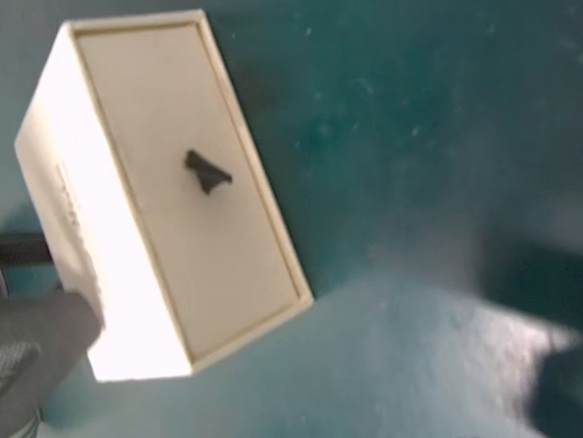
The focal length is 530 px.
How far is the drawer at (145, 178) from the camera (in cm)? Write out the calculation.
Physical size ~ 8.3 cm
Opposite edges: (89, 22), (212, 360)
Size in pixels = sqrt((212 - 89)**2 + (360 - 22)**2) = 360 px
Depth = focal length * physical size / size in pixels = 530 * 8.3 / 360 = 12.2 cm
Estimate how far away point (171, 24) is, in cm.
14.2
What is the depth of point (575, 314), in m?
0.091
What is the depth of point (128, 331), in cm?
14.5
